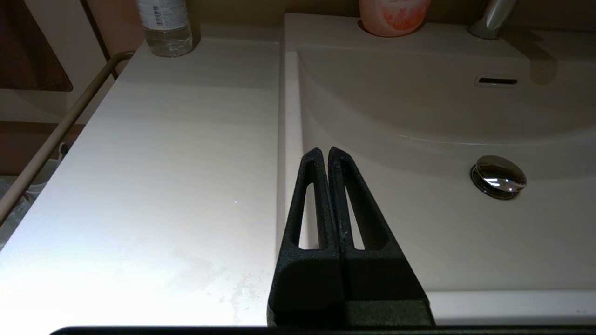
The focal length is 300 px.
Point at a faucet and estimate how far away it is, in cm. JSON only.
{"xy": [485, 29], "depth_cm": 45.3}
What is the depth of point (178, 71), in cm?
44.1
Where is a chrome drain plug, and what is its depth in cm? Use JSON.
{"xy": [497, 176], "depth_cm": 42.3}
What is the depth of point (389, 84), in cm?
43.9
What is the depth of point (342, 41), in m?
0.421
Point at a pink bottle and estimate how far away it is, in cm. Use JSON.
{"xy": [392, 17], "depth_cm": 41.5}
